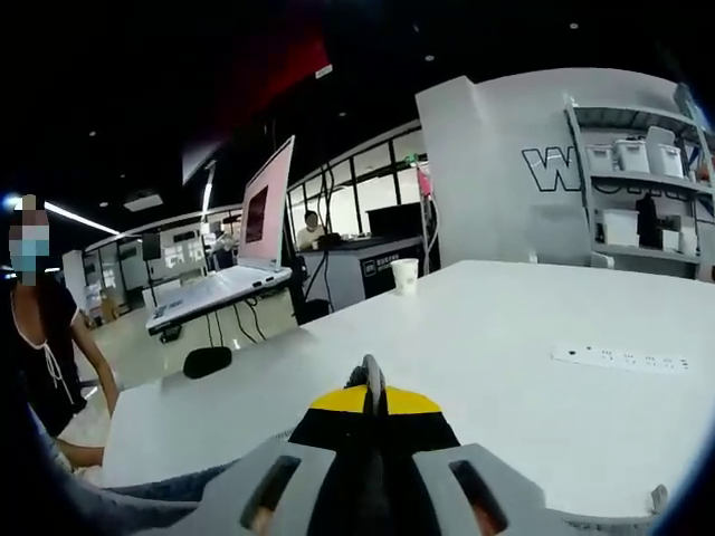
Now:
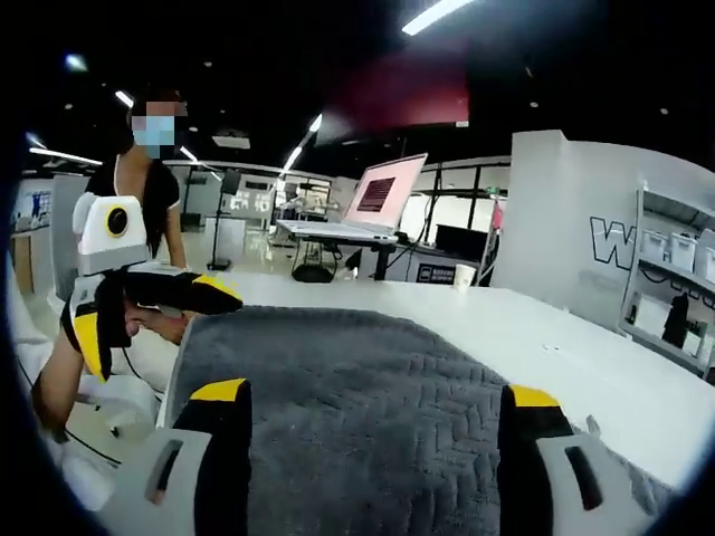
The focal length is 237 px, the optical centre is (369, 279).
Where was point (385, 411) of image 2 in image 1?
hidden
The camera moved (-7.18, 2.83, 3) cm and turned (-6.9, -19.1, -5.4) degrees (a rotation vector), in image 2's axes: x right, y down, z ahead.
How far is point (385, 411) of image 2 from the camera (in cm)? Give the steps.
In image 1: hidden, so can't triangulate
Depth ≈ 18.0 cm
